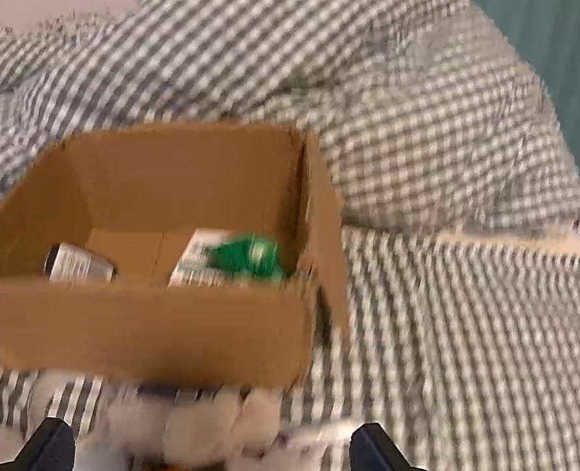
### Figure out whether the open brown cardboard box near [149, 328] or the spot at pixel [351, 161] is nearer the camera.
I'd say the open brown cardboard box near [149, 328].

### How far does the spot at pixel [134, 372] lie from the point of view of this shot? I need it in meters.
0.269m from the camera.

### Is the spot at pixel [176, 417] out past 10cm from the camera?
yep

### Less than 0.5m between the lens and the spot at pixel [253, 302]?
yep

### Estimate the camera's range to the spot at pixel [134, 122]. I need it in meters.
The camera is 0.401m from the spot at pixel [134, 122].

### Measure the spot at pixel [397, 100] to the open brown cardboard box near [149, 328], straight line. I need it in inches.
Best guess: 14.2in.

